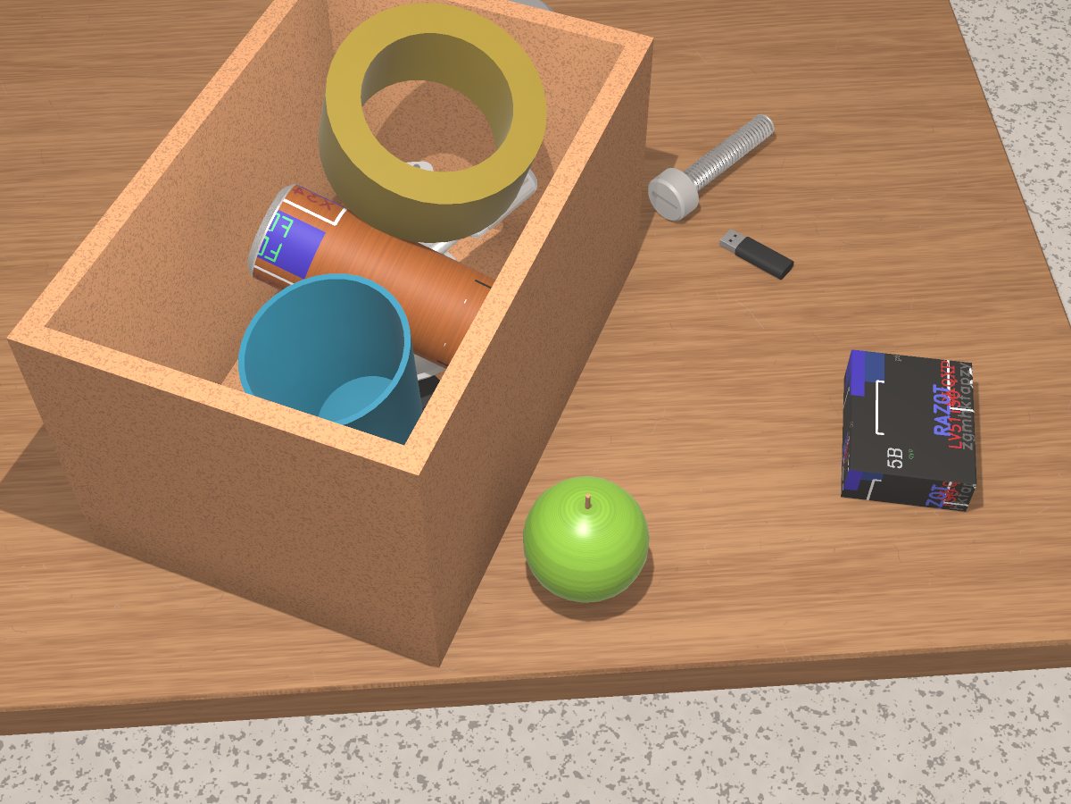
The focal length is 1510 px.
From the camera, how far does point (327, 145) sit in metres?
0.745

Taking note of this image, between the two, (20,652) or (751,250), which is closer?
(20,652)

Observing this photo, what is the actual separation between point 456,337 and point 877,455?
23.4cm

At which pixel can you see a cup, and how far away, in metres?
[336,355], 0.762 metres

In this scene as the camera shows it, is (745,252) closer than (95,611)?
No

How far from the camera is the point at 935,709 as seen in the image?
159.3cm

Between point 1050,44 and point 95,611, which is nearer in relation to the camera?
point 95,611

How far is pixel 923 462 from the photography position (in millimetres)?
800

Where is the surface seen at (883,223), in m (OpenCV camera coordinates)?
(0.218, -0.112, 0.944)

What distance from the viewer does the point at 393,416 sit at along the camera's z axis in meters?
0.706

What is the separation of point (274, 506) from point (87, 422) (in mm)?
96

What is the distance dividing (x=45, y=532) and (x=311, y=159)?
0.262 meters

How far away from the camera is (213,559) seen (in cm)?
76.1

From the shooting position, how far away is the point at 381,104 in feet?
2.922

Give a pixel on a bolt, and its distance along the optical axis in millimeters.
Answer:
(686,184), 926 millimeters

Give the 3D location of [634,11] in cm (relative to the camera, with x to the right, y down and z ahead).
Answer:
(7.0, -27.8, 107.1)

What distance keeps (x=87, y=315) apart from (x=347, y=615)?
193mm

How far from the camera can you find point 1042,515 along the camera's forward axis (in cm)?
81.2

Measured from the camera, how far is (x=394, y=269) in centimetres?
75.7
